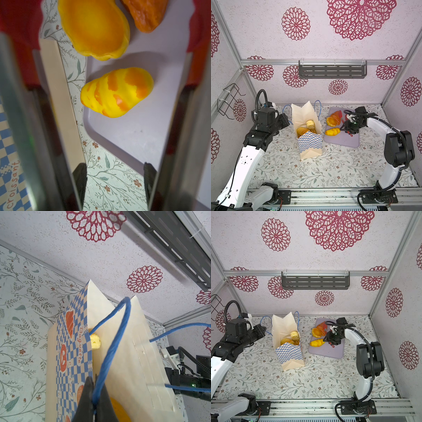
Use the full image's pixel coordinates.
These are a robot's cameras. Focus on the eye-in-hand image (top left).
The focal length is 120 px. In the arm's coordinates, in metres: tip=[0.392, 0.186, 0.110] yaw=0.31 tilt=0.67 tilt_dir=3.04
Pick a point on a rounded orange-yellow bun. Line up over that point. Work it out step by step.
Rounded orange-yellow bun: at (94, 27)
Where the gripper would land: (151, 128)
Offset right in the picture ≈ -0.056 m
Offset up in the picture ≈ 0.119 m
Picture right, in the arm's axes = (cos(yaw), sin(yaw)) = (cos(0.31), sin(0.31)) = (0.952, 0.305)
Picture up, in the arm's axes = (-sin(yaw), cos(yaw)) = (-0.305, 0.952)
Move = offset right · picture right + offset up · picture up = -0.056 · (0.952, 0.305) + 0.119 · (-0.305, 0.952) = (-0.090, 0.096) m
Target = tip + move = (0.392, 0.186) + (-0.090, 0.096) = (0.302, 0.282) m
Length of the move = √((-0.090)² + 0.096²) = 0.132 m
Lined up already (within 0.02 m)? 0.132 ≥ 0.02, so no
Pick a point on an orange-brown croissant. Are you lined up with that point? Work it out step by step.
Orange-brown croissant: at (147, 14)
Where the gripper would land: (151, 128)
Offset right in the picture ≈ -0.004 m
Offset up in the picture ≈ 0.125 m
Picture right, in the arm's axes = (cos(yaw), sin(yaw)) = (cos(0.31), sin(0.31)) = (0.952, 0.305)
Picture up, in the arm's axes = (-sin(yaw), cos(yaw)) = (-0.305, 0.952)
Move = offset right · picture right + offset up · picture up = -0.004 · (0.952, 0.305) + 0.125 · (-0.305, 0.952) = (-0.042, 0.118) m
Target = tip + move = (0.392, 0.186) + (-0.042, 0.118) = (0.350, 0.304) m
Length of the move = √((-0.042)² + 0.118²) = 0.125 m
Lined up (within 0.02 m)? 0.125 ≥ 0.02, so no
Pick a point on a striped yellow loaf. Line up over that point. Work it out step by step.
Striped yellow loaf: at (116, 93)
Where the gripper would land: (151, 128)
Offset right in the picture ≈ -0.033 m
Offset up in the picture ≈ 0.049 m
Picture right, in the arm's axes = (cos(yaw), sin(yaw)) = (cos(0.31), sin(0.31)) = (0.952, 0.305)
Picture up, in the arm's axes = (-sin(yaw), cos(yaw)) = (-0.305, 0.952)
Move = offset right · picture right + offset up · picture up = -0.033 · (0.952, 0.305) + 0.049 · (-0.305, 0.952) = (-0.046, 0.037) m
Target = tip + move = (0.392, 0.186) + (-0.046, 0.037) = (0.346, 0.223) m
Length of the move = √((-0.046)² + 0.037²) = 0.059 m
Lined up already (within 0.02 m)? 0.059 ≥ 0.02, so no
